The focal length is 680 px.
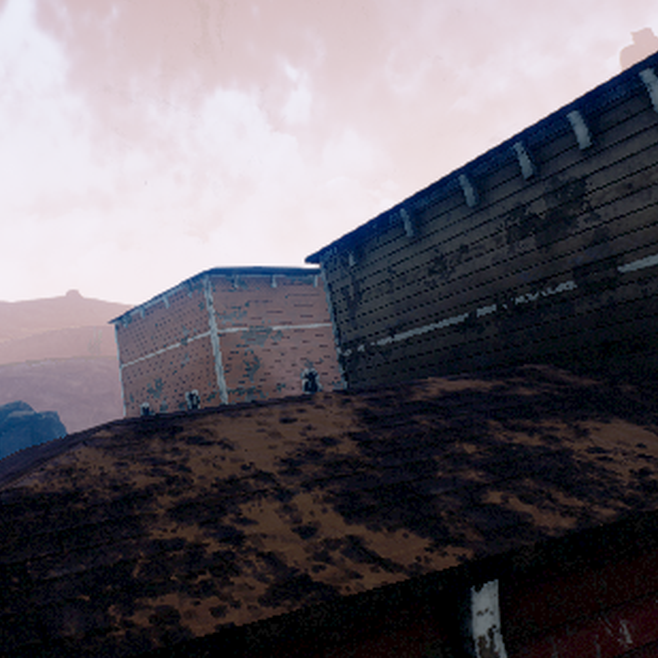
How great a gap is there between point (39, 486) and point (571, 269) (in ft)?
25.2

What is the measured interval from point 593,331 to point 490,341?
1.71 meters

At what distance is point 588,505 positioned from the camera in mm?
3753

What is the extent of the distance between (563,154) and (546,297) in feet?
6.25

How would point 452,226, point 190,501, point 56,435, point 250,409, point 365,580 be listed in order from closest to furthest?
point 365,580, point 190,501, point 250,409, point 452,226, point 56,435

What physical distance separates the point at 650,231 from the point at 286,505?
666cm

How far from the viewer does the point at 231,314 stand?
24587 millimetres

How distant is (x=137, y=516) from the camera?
3276 mm

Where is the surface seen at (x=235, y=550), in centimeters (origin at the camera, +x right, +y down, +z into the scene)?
(-43, 96, 304)

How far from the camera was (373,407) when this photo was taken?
5207 millimetres

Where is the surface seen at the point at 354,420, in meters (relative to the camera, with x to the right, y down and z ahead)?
(0.14, 0.62, 4.89)

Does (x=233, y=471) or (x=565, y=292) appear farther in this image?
(x=565, y=292)

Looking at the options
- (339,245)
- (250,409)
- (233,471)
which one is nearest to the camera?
(233,471)

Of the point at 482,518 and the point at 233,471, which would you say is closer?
the point at 482,518

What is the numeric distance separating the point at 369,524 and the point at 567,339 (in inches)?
273

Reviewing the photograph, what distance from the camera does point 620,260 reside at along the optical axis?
29.1 feet

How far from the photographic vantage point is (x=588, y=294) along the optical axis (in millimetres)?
9303

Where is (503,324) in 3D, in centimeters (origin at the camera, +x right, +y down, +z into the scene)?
(244, -11, 1050)

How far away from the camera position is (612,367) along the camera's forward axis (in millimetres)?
9135

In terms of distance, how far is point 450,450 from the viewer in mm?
4416

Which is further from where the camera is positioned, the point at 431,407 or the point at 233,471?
the point at 431,407

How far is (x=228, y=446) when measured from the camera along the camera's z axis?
4.27 m

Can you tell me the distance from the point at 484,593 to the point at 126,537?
5.22 feet
